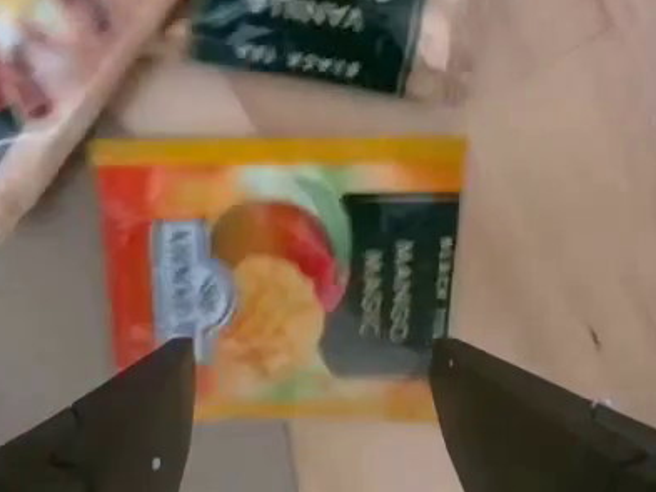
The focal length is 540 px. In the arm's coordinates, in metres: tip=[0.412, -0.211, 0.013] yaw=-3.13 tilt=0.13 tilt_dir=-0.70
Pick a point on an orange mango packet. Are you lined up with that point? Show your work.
Orange mango packet: at (281, 279)
Spot straight below the gripper: (320, 338)
Error right in the picture ≈ -0.009 m
Error up in the picture ≈ 0.013 m
Picture right, in the arm's axes = (cos(yaw), sin(yaw)) = (cos(-3.13), sin(-3.13)) = (-1.000, -0.012)
Picture up, in the arm's axes = (-sin(yaw), cos(yaw)) = (0.012, -1.000)
Move = error right × picture right + error up × picture up = -0.009 × (-1.000, -0.012) + 0.013 × (0.012, -1.000) = (0.009, -0.013) m
New position = tip + move = (0.412, -0.211) + (0.009, -0.013) = (0.421, -0.224) m
Length of the move = √(0.009² + (-0.013)²) = 0.016 m
Lined up (within 0.02 m)? 0.016 < 0.02, so yes
